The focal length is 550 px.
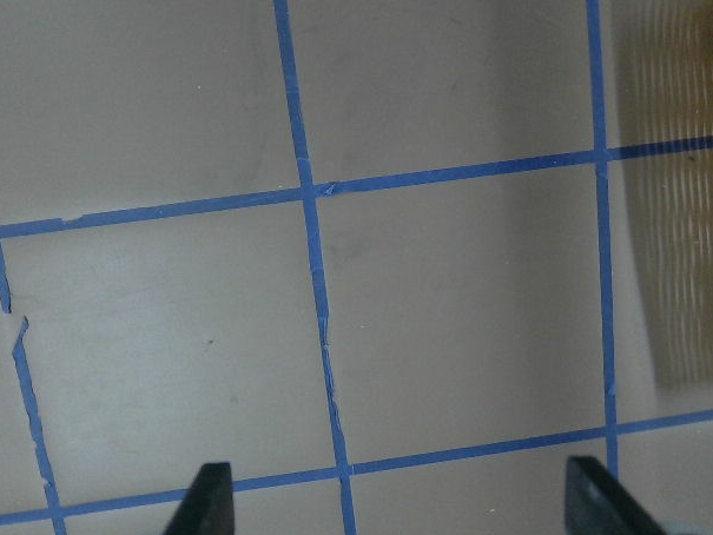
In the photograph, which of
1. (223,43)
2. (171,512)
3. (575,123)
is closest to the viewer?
(223,43)

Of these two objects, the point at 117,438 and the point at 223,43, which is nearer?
the point at 223,43

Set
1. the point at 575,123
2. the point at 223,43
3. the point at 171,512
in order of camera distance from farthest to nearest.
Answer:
the point at 171,512 → the point at 575,123 → the point at 223,43

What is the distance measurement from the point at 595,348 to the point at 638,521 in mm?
391

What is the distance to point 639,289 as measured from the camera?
467mm

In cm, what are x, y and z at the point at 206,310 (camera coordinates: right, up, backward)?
(-12.1, -3.5, -44.4)

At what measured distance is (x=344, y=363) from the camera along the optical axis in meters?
0.459

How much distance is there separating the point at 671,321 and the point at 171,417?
17.09 inches

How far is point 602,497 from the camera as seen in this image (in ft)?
0.403

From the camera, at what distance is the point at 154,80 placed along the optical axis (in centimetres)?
41.3

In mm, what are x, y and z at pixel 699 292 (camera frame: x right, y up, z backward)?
(295, -22, -471)

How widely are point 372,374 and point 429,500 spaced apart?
129 millimetres

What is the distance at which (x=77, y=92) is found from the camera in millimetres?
411

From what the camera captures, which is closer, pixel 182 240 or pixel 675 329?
pixel 182 240

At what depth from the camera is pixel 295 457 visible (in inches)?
18.48

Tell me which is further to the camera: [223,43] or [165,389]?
[165,389]

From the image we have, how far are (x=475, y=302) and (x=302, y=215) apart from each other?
16.1 centimetres

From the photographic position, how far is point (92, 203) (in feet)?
1.391

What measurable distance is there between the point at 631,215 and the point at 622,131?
0.069 meters

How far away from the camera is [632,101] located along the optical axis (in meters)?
0.441

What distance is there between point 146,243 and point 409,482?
0.988 ft

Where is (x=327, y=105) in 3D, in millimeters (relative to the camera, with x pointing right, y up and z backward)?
(-23, 125, -425)

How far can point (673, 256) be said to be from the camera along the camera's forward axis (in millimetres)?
464
